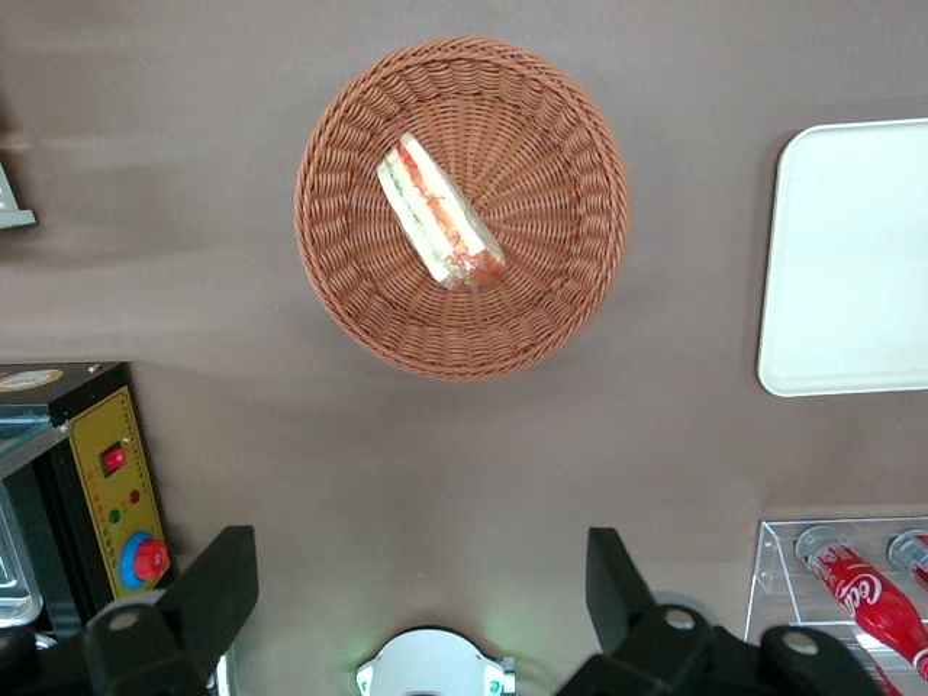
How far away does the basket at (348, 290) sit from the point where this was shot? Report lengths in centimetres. I'd say 53 centimetres.
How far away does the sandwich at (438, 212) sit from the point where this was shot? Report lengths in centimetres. I'd say 44 centimetres.
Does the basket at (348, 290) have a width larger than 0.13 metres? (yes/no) yes
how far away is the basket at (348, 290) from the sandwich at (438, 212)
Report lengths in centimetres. Just about 14 centimetres.
